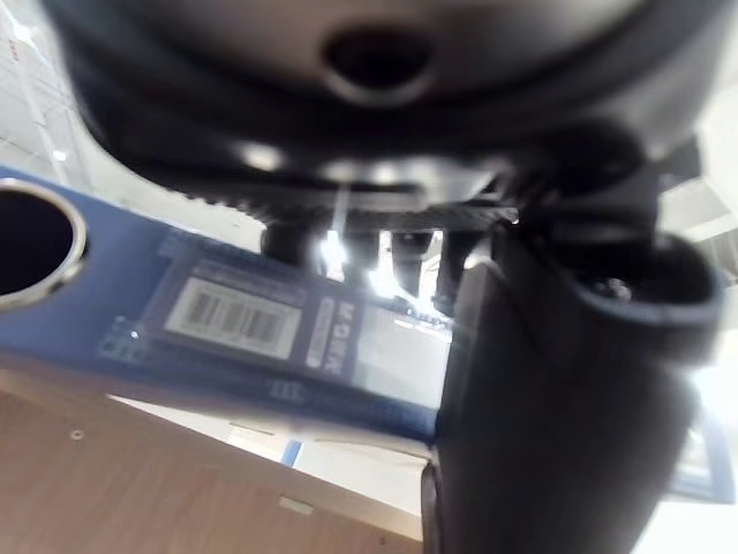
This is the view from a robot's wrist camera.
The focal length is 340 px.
pixel column 291, row 342 or pixel column 686, row 526 farther away: Pixel column 686, row 526.
depth of pixel column 269, row 199: 0.060 m.
distance between pixel column 353, row 381 and pixel column 686, row 526: 0.151 m.
range pixel column 291, row 342 to pixel column 269, row 199: 0.034 m.
pixel column 264, row 420 vs pixel column 243, row 161 closest: Pixel column 243, row 161.
farthest of pixel column 518, row 264 and pixel column 353, row 381: Pixel column 353, row 381.
